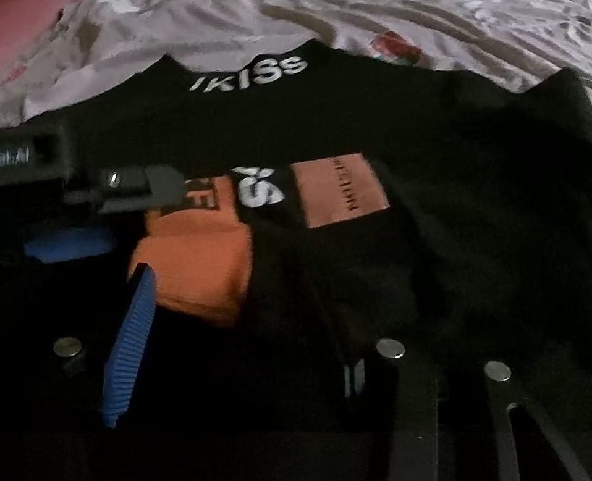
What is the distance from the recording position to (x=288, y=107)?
240 millimetres

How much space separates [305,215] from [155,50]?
0.263 meters

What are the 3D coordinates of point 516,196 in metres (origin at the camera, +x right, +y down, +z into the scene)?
(0.116, -0.018, 0.174)

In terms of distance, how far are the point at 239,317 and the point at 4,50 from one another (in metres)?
0.627

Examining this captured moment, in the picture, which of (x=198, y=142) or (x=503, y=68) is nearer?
(x=198, y=142)

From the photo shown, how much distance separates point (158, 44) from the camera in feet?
1.073

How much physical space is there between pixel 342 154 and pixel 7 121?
34.8cm

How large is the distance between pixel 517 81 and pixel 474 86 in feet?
0.205

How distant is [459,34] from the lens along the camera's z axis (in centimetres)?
30.6

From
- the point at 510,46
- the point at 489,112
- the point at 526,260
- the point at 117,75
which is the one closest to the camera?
the point at 526,260

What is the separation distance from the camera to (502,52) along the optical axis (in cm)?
27.8

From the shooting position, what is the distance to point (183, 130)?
0.238 meters

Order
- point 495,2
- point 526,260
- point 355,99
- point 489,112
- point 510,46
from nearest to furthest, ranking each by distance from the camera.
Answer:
point 526,260 < point 489,112 < point 355,99 < point 510,46 < point 495,2

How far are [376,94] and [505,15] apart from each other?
25.9cm

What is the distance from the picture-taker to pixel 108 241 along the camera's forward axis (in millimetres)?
180

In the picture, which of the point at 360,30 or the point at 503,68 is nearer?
the point at 503,68

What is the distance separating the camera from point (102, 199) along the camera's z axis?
11.8 cm

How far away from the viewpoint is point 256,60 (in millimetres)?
265

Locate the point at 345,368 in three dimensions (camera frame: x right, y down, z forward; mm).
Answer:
(11, 28, 79)

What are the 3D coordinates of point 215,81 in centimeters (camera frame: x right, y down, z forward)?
(-6.1, -12.4, 27.2)

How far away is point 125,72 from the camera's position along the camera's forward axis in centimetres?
31.7

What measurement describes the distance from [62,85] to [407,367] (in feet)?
1.269

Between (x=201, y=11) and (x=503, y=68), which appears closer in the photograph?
(x=503, y=68)
